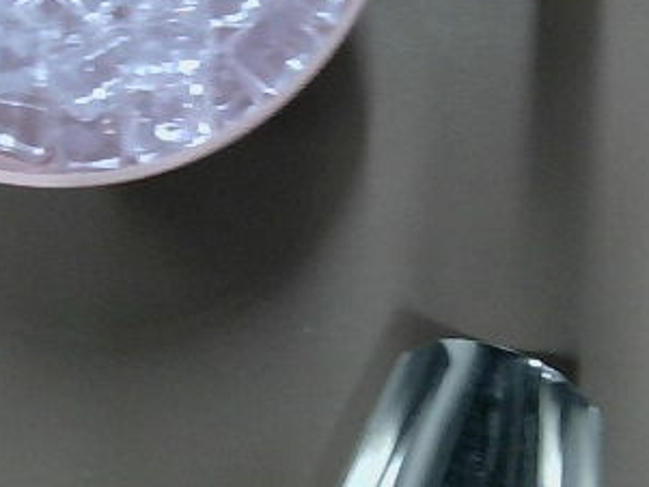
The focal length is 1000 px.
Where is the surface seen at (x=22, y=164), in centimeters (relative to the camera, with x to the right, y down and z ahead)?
(-9.1, -2.4, 30.0)

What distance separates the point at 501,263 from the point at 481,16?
93mm

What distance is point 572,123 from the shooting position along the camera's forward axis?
1.229ft

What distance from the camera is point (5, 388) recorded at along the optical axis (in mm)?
371

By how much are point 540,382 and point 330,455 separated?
8.0cm

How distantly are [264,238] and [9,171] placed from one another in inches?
4.39

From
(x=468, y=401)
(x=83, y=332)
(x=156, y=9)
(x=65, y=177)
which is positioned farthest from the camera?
(x=83, y=332)

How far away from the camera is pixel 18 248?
14.78 inches

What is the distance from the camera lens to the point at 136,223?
1.230 feet

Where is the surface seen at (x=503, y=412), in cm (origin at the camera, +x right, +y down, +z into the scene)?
(6.3, 5.9, 35.0)

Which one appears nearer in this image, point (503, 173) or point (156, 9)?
point (156, 9)

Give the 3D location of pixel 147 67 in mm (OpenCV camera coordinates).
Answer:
(-56, -56, 317)

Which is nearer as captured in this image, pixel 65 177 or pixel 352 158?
pixel 65 177

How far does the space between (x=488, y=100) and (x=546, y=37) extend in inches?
1.25

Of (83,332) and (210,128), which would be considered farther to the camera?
(83,332)

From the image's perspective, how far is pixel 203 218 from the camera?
0.38m

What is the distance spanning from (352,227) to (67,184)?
0.12 meters

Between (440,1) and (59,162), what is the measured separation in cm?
16.1

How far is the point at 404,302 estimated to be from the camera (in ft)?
1.21

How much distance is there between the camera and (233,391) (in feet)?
1.21

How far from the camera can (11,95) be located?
313 millimetres

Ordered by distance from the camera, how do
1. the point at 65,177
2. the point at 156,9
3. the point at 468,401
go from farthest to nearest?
1. the point at 468,401
2. the point at 156,9
3. the point at 65,177

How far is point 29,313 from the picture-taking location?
0.37 meters
